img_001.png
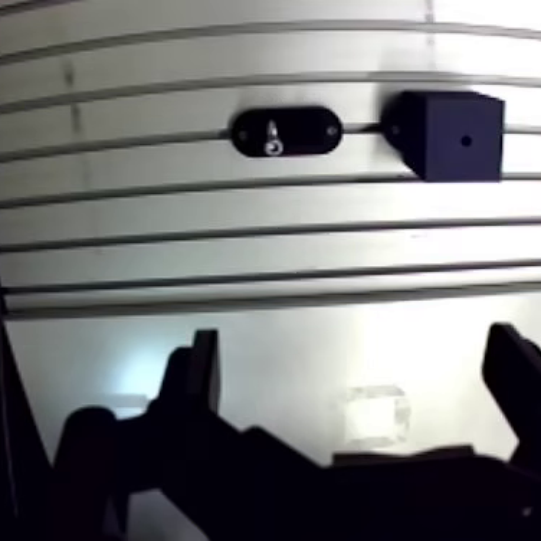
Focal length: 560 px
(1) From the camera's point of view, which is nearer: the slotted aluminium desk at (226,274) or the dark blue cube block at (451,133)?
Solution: the dark blue cube block
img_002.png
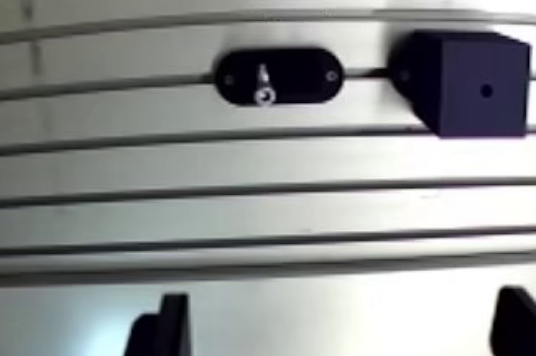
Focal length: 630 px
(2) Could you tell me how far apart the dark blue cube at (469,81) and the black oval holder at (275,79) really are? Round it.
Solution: 6 inches
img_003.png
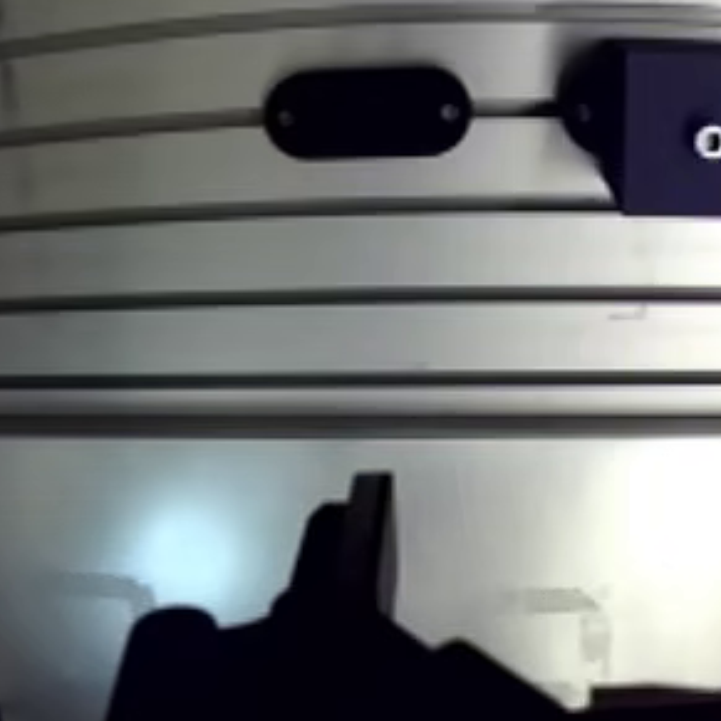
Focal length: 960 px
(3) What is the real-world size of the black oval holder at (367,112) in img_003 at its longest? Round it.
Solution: 4 inches
